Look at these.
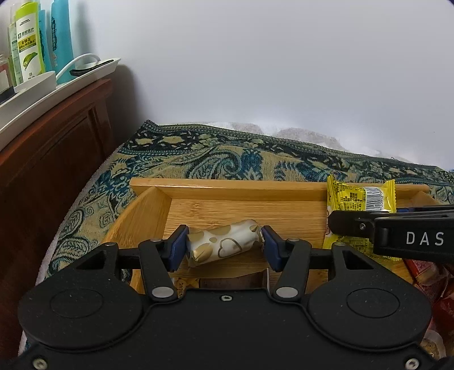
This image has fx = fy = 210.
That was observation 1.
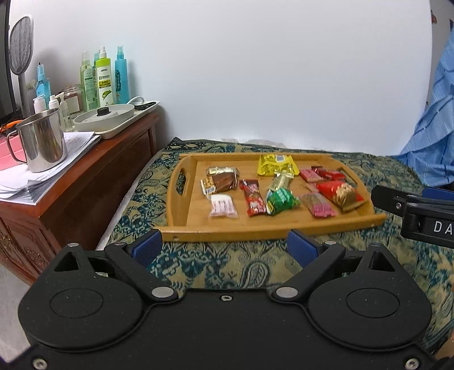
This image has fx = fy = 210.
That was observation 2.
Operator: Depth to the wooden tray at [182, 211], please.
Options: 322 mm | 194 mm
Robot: 322 mm
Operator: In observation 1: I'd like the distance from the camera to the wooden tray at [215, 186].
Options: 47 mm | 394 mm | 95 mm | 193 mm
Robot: 193 mm
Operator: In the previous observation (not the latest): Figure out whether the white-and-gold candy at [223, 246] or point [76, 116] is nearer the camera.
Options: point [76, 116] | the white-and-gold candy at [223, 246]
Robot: the white-and-gold candy at [223, 246]
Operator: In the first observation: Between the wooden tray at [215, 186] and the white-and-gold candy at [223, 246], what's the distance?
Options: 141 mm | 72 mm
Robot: 72 mm
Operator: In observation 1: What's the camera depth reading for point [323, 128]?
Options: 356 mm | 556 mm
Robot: 356 mm
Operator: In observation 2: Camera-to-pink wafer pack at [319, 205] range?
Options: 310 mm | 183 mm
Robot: 310 mm
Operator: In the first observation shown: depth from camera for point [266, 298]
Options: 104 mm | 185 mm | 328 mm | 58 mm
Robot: 58 mm
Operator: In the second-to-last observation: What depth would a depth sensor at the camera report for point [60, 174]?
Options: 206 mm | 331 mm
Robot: 206 mm
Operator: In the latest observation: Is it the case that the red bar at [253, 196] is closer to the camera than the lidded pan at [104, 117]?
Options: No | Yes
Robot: Yes
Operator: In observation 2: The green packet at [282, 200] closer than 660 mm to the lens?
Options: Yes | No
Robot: Yes
